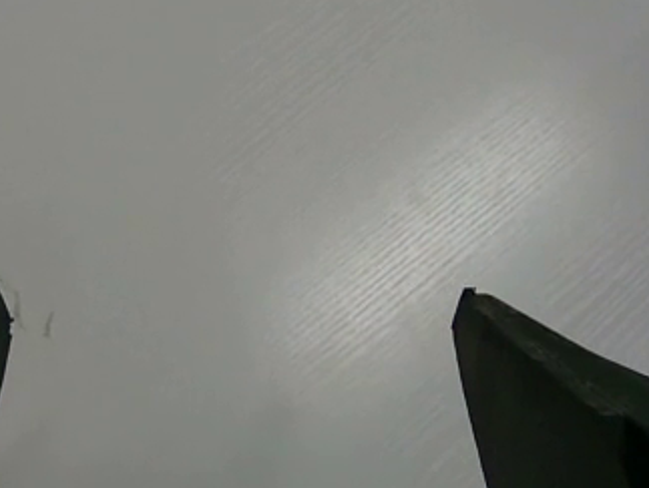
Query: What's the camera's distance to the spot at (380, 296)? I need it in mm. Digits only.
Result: 386
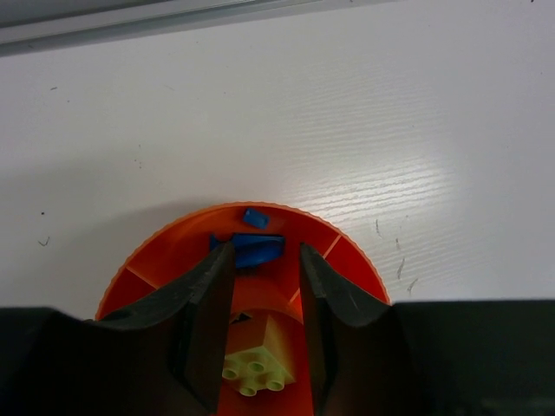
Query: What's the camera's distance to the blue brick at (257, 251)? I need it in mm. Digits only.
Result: 194
